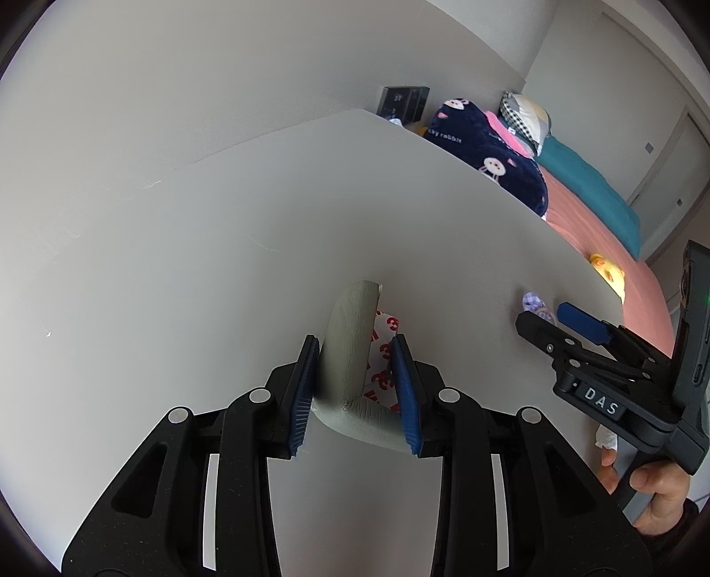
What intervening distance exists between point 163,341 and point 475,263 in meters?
0.226

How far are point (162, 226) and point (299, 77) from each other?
0.692 feet

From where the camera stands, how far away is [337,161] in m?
0.248

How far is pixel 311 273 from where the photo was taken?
0.550ft

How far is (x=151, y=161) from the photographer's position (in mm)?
166

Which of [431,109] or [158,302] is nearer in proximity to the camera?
[158,302]

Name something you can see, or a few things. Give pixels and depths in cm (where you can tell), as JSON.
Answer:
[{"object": "hair tie", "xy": [535, 304]}, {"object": "grey table", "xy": [178, 266], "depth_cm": 14.7}, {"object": "teal pillow", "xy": [590, 187]}]

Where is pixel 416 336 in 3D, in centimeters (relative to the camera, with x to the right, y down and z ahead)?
(3.5, 3.1, 15.9)

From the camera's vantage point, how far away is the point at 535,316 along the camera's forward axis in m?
0.163

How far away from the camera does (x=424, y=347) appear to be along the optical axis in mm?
156

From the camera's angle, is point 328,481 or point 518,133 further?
point 518,133

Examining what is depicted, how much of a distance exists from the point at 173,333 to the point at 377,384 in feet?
0.365

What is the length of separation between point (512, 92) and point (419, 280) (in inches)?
81.58

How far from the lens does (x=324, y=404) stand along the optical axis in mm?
95

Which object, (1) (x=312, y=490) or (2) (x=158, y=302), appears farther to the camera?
(2) (x=158, y=302)

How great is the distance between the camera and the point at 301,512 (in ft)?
0.298

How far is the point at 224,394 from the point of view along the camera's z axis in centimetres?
11.5

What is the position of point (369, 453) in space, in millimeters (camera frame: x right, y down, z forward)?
(6, 82, 115)
